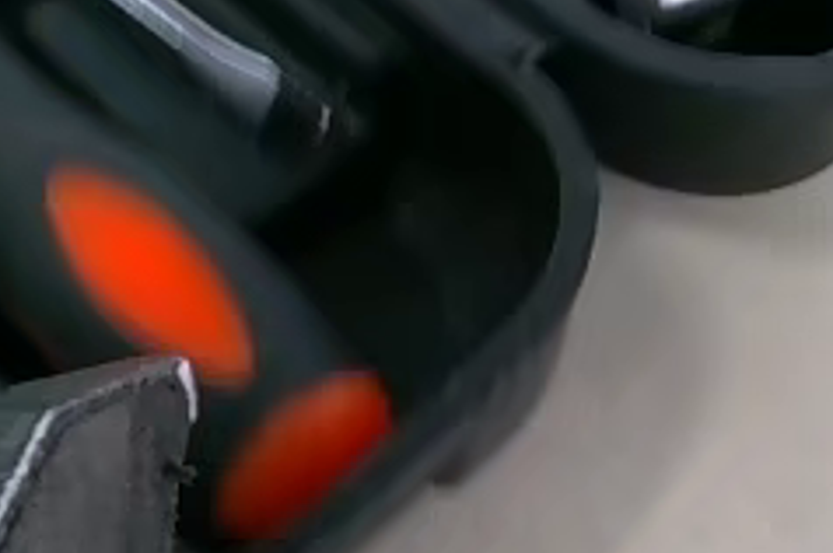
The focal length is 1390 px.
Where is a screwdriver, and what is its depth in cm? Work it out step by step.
Position in the image: (92, 246)
Opposite edges: (4, 313), (153, 170)
Size in pixels = √((153 − 4)² + (313 − 170)²) = 207 px
True size ≈ 2.2 cm
Depth = focal length × true size ÷ size in pixels = 1390 × 2.2 ÷ 207 = 14.8 cm
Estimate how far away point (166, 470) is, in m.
0.10
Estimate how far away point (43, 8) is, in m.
0.17
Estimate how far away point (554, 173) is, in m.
0.15
